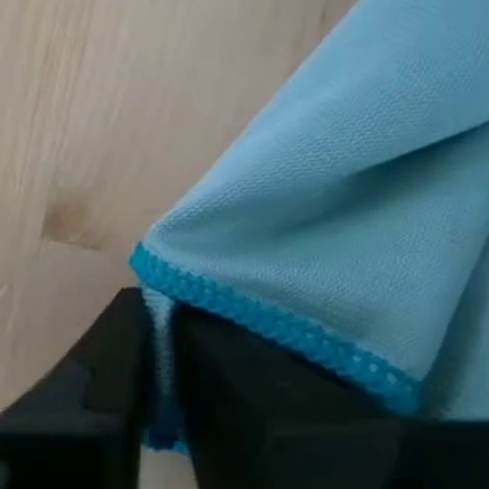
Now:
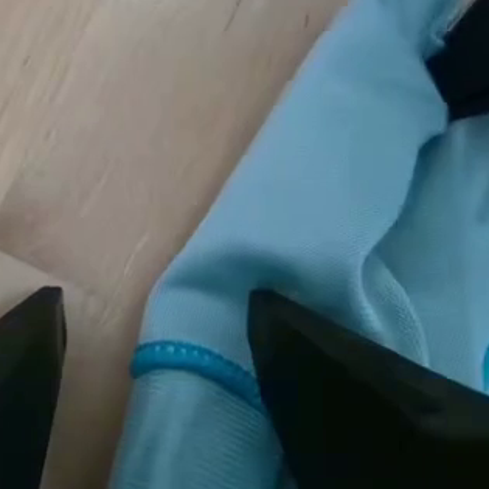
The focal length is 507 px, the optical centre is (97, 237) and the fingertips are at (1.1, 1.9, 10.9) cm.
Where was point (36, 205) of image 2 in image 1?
[82, 193]
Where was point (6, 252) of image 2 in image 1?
[60, 240]
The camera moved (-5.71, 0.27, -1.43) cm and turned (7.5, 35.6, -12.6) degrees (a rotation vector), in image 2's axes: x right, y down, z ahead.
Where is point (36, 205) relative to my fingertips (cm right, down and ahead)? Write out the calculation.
In image 1: (82, 193)
Lens distortion: small
Corrected for the turn = (82, 193) rotated by (-7.5, -35.6, 12.6) degrees = (-280, 214)
Parallax in x = -280 − 36 = -316 px
Pixels from centre = -280 − 97 = -377 px
Depth = (focal length × move right − pixels from centre × move ahead) / parallax = (507 × (-5.71) − (-377) × (-1.43)) / (-316) = (-2894.97 − 539.11) / (-316) = -3434.08 / (-316) = 10.9 cm
Right of the camera = (x − centre x) × depth / focal length = (36 − 97) × 10.9 / 507 = -1.3 cm
Down from the camera = (y − centre y) × depth / focal length = (205 − 237) × 10.9 / 507 = -0.7 cm
From the fingertips = (right, down, depth) − fingertips = (-1.3, -0.7, 10.9) − (1.1, 1.9, 10.9) = (-2.4, -2.6, 0.0) cm
Between the fingers? no
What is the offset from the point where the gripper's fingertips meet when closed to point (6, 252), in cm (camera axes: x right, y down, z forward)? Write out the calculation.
In image 1: (60, 240)
Lens distortion: small
Corrected for the turn = (60, 240) rotated by (-7.5, -35.6, 12.6) degrees = (-333, 266)
Parallax in x = -333 − 6 = -339 px
Pixels from centre = -333 − 97 = -430 px
Depth = (focal length × move right − pixels from centre × move ahead) / parallax = (507 × (-5.71) − (-430) × (-1.43)) / (-339) = (-2894.97 − 614.9) / (-339) = -3509.87 / (-339) = 10.4 cm
Right of the camera = (x − centre x) × depth / focal length = (6 − 97) × 10.4 / 507 = -1.9 cm
Down from the camera = (y − centre y) × depth / focal length = (252 − 237) × 10.4 / 507 = 0.3 cm
From the fingertips = (right, down, depth) − fingertips = (-1.9, 0.3, 10.4) − (1.1, 1.9, 10.9) = (-3.0, -1.6, -0.5) cm
Between the fingers? maybe
